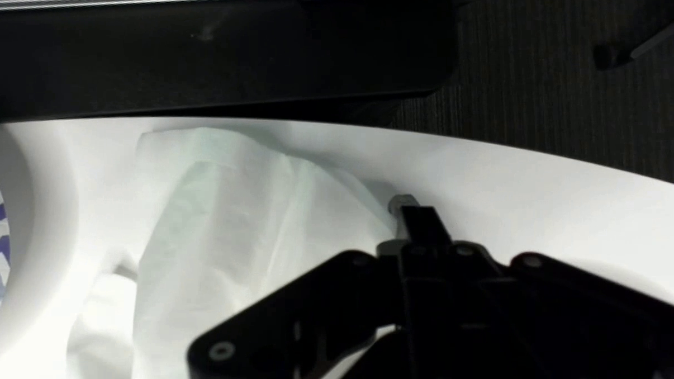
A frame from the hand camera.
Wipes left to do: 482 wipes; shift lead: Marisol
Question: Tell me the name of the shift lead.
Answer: Marisol

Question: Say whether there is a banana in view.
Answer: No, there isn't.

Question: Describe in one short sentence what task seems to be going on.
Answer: The gripper seems to be handling a thin, pale sheet on a white surface.

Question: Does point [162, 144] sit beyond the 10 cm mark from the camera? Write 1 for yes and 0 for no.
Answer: 1

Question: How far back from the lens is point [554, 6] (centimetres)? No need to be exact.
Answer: roughly 101 cm

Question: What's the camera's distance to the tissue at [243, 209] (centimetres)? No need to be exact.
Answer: roughly 21 cm

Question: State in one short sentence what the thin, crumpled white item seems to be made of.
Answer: It seems to be made of soft paper or thin fabric.

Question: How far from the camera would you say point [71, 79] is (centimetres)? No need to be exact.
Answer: roughly 21 cm

